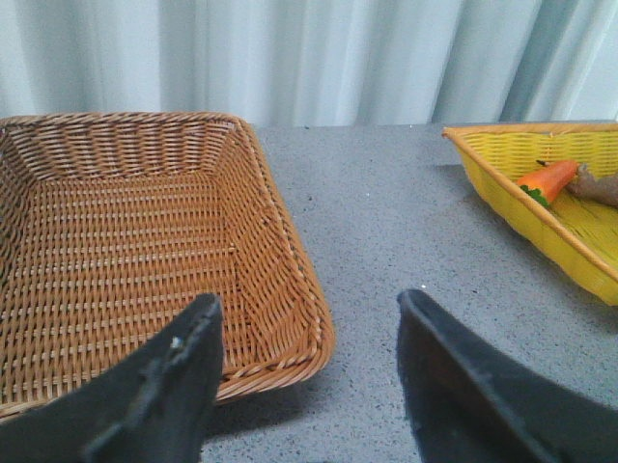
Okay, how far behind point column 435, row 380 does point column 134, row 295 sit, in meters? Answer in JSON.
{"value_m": 0.264}
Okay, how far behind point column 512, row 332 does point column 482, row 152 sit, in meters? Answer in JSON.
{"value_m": 0.180}
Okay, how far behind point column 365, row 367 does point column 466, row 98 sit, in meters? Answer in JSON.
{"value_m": 0.439}
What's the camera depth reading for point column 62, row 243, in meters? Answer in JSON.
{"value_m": 0.389}
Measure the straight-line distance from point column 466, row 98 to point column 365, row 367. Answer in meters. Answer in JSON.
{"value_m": 0.572}
